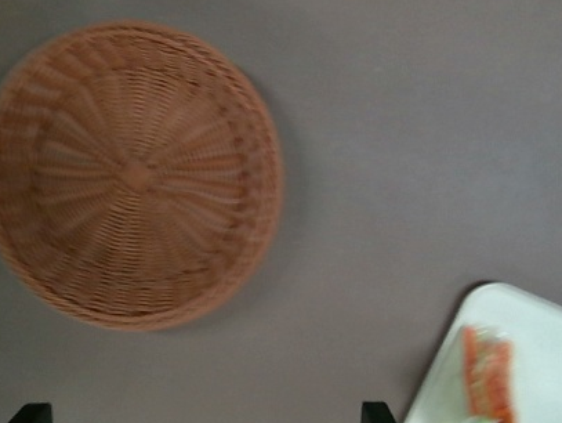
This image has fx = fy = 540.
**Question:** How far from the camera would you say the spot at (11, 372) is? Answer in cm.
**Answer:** 59 cm

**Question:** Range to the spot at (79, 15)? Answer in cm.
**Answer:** 53 cm

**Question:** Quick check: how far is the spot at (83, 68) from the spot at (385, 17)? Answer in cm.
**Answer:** 30 cm

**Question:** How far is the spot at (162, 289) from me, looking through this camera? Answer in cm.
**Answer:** 55 cm

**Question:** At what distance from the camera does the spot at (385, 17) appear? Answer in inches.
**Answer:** 21 in

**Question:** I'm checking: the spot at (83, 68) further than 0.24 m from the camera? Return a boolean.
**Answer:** true

